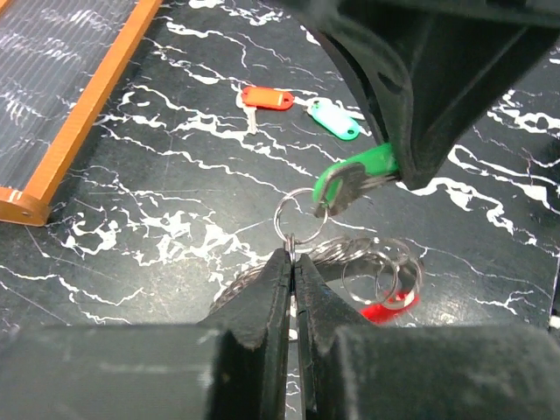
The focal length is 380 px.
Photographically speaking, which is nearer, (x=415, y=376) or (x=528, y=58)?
(x=415, y=376)

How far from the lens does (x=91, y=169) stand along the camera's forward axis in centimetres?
33.2

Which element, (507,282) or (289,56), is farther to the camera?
(289,56)

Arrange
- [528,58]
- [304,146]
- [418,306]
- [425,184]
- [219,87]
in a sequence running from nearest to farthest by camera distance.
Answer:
[528,58], [425,184], [418,306], [304,146], [219,87]

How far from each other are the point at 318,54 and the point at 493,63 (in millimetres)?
293

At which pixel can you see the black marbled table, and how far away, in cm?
(153,201), 31.2 cm

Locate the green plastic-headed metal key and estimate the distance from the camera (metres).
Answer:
(355, 175), 0.141 metres

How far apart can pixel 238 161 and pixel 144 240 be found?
9.9cm

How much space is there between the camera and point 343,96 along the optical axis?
0.354 meters

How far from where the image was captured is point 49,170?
30.6 centimetres

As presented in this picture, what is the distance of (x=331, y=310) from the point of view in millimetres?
86

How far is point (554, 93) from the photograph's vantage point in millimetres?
341

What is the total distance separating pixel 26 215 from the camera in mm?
291

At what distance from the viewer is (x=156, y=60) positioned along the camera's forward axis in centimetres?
39.6

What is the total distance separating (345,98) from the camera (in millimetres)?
353

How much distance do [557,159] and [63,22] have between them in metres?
0.524

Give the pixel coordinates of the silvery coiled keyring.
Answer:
(367,267)

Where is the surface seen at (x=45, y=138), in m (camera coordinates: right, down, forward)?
(-0.212, -0.064, 0.351)

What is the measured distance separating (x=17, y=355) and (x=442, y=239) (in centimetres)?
28.5

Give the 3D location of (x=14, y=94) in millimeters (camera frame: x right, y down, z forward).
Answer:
(-259, -113, 381)

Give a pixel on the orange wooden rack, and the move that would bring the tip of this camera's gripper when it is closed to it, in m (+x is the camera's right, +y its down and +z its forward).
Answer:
(87, 115), offset (-0.170, -0.101, 0.183)
